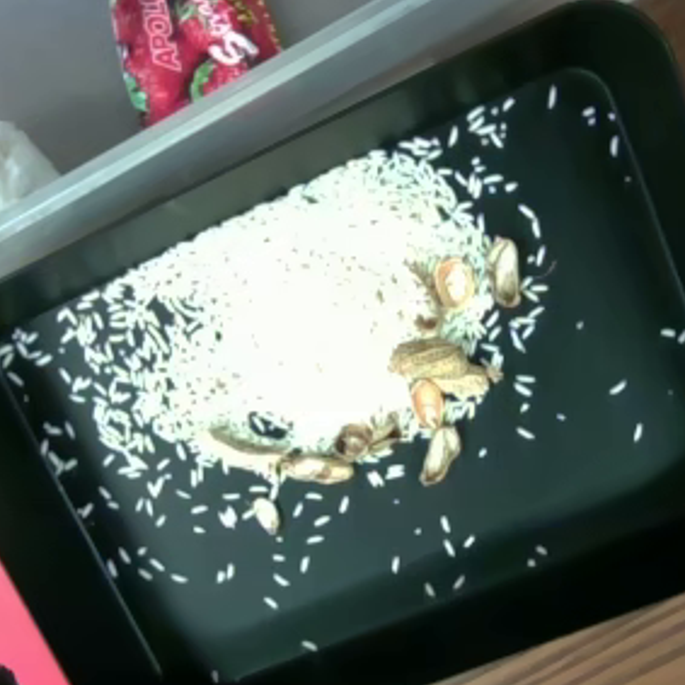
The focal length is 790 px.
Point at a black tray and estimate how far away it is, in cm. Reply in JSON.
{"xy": [666, 509], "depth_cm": 29.7}
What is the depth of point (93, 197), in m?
0.197
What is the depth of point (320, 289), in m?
0.283
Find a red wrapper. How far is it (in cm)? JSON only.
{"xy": [194, 30], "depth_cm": 25.9}
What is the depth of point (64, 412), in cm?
30.3
